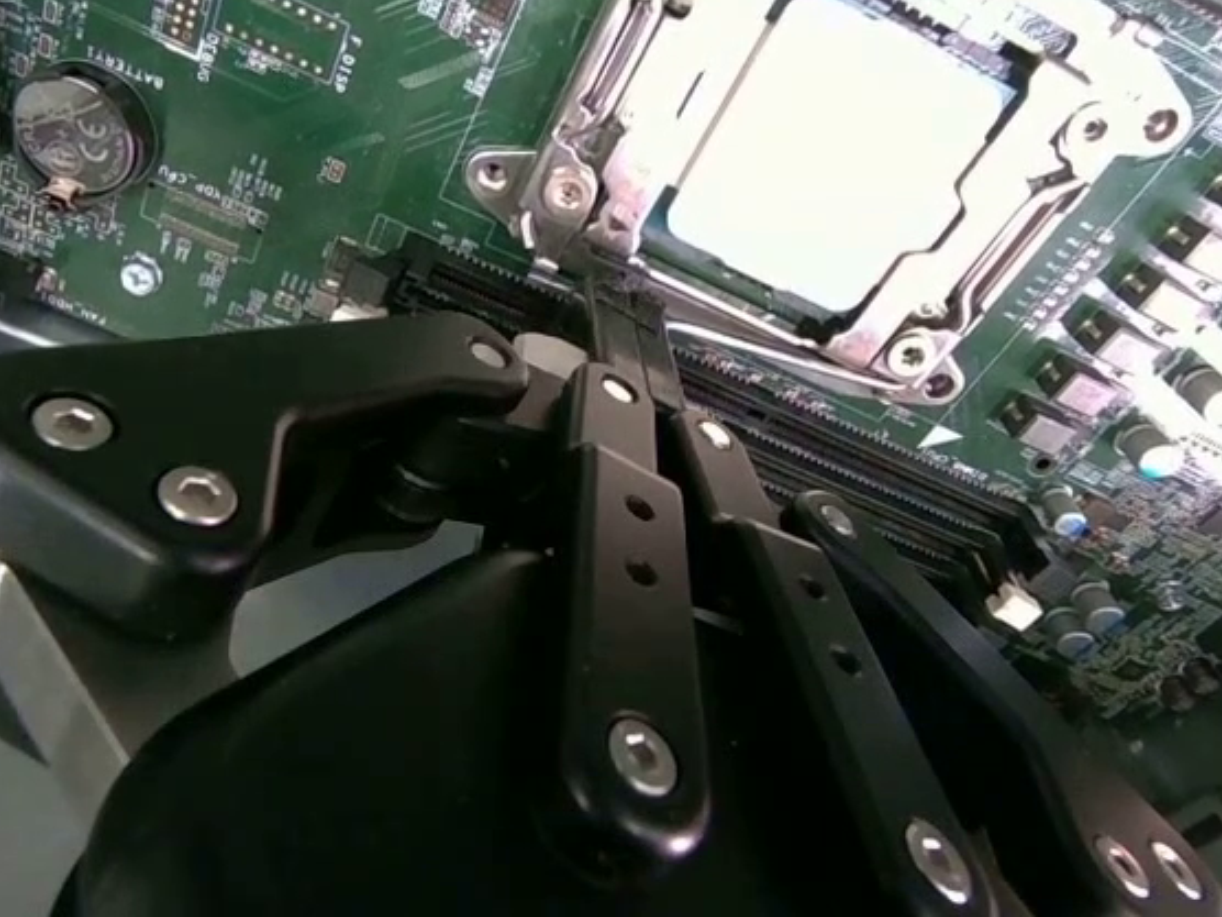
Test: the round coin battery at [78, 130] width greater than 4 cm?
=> No.
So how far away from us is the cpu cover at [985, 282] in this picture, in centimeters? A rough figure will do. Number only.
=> 15
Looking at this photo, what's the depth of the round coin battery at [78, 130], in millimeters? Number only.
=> 144
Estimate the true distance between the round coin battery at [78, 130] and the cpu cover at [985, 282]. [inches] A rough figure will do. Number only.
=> 6
